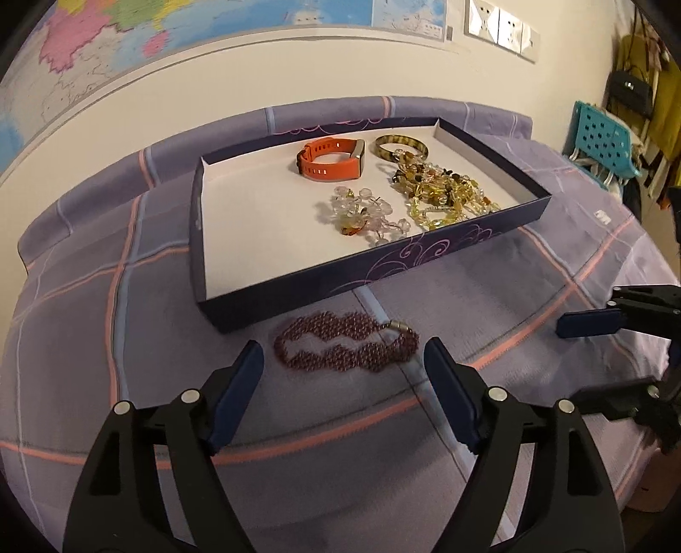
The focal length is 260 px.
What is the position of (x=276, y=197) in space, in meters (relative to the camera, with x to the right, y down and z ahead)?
(-0.055, -0.064, 0.207)

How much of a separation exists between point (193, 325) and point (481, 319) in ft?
0.556

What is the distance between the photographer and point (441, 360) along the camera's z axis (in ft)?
0.308

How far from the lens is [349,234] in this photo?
179 mm

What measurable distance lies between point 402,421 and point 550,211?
0.890ft

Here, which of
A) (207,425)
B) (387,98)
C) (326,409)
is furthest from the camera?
(387,98)

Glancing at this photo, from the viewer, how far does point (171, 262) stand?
0.163 metres

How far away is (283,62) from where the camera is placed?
239mm

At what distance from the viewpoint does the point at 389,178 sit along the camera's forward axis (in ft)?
0.746

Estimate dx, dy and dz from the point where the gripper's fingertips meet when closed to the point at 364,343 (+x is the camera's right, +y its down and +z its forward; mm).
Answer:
(11, 0, 0)

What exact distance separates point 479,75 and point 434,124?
21.8 centimetres

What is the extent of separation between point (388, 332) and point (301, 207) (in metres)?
0.118

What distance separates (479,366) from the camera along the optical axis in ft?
0.393

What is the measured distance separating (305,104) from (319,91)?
0.028 m

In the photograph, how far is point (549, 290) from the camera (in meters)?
0.151

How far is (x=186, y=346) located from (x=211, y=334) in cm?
1.7

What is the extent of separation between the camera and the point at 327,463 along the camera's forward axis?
0.092m

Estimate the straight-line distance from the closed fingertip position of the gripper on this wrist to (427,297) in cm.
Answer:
5.7

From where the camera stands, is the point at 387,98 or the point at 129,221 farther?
the point at 387,98

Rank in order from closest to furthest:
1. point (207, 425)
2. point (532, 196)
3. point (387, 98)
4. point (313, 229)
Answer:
1. point (207, 425)
2. point (313, 229)
3. point (532, 196)
4. point (387, 98)

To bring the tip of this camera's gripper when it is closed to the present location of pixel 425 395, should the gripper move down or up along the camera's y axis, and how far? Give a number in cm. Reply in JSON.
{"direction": "down", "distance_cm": 2.4}

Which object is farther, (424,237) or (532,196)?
(532,196)

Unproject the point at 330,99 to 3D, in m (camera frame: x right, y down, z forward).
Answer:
(-0.016, -0.235, 0.295)

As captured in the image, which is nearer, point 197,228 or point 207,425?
point 207,425

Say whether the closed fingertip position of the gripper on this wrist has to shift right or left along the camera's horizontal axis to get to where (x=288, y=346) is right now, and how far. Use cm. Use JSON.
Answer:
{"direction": "left", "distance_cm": 2.8}

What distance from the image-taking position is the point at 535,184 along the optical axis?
0.646ft

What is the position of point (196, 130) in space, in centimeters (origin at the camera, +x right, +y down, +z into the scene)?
(-17.9, -17.6, 24.9)
